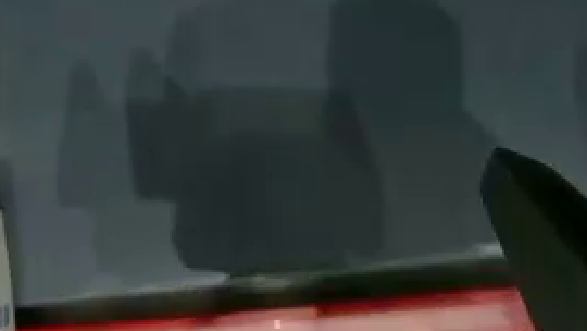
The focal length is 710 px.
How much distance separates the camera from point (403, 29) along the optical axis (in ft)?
0.73

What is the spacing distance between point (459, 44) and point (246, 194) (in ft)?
0.25

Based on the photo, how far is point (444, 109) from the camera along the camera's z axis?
220mm

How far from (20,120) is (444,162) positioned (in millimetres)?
134

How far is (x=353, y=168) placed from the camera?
0.719 ft

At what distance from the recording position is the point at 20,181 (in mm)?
225

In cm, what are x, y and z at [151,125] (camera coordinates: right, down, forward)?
(-4.5, -1.3, 22.4)

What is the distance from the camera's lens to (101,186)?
0.22m

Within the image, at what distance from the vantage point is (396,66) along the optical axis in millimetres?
222

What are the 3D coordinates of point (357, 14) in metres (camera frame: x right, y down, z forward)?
(0.018, -0.045, 0.225)

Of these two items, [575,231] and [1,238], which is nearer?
[575,231]

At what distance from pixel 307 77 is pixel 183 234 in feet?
0.20

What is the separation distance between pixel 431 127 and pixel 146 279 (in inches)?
3.80

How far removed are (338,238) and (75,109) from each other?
0.09 m

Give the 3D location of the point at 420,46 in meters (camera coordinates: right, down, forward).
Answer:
(0.036, -0.035, 0.222)

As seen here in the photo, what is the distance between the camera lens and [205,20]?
8.94 inches

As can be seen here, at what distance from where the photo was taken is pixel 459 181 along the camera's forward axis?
0.22 m

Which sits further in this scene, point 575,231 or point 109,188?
point 109,188

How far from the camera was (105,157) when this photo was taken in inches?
8.82

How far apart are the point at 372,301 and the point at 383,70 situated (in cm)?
6.9
